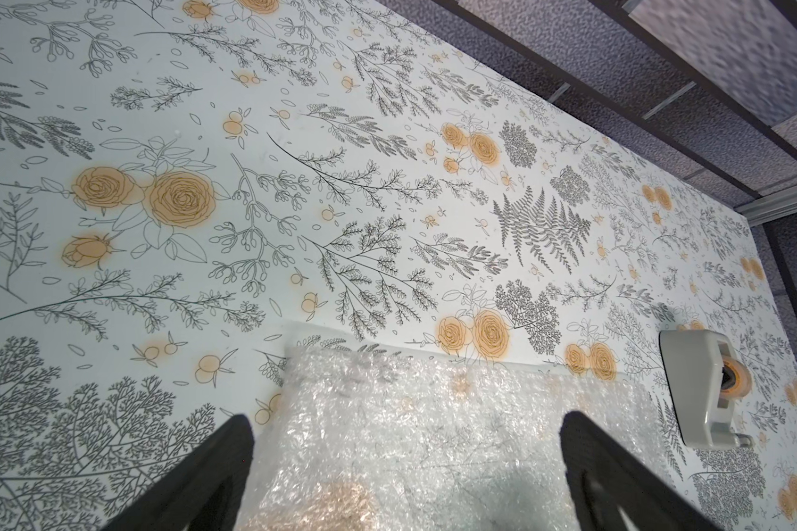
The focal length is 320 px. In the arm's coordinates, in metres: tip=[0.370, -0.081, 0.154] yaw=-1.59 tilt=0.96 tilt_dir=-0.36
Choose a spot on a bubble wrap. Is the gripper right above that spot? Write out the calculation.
Bubble wrap: pixel (402, 441)
Going straight down, the gripper lands at: (314, 410)
Gap right in the image ~ 0.063 m
Gap up in the image ~ -0.020 m
Image right, in the arm's axes = (cos(yaw), sin(yaw)) = (cos(-1.59), sin(-1.59)) = (-0.019, -1.000)
Image up, in the arm's axes = (-sin(yaw), cos(yaw)) = (1.000, -0.019)
Move = gap right * image right + gap up * image up = 0.063 * (-0.019, -1.000) + (-0.020) * (1.000, -0.019) = (-0.021, -0.063) m
Target = tip + move = (0.370, -0.081) + (-0.021, -0.063) = (0.349, -0.144) m
Distance to move = sqrt((-0.021)**2 + (-0.063)**2) = 0.066 m
Lined up (within 0.02 m)? 0.066 >= 0.02, so no
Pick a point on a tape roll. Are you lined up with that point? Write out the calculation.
Tape roll: pixel (735, 374)
Going straight down, the gripper lands at: (314, 410)
Gap right in the image ~ 0.427 m
Gap up in the image ~ 0.025 m
Image right, in the arm's axes = (cos(yaw), sin(yaw)) = (cos(-1.59), sin(-1.59)) = (-0.019, -1.000)
Image up, in the arm's axes = (-sin(yaw), cos(yaw)) = (1.000, -0.019)
Move = gap right * image right + gap up * image up = 0.427 * (-0.019, -1.000) + 0.025 * (1.000, -0.019) = (0.017, -0.427) m
Target = tip + move = (0.370, -0.081) + (0.017, -0.427) = (0.387, -0.508) m
Distance to move = sqrt(0.017**2 + (-0.427)**2) = 0.427 m
Lined up (within 0.02 m)? 0.427 >= 0.02, so no
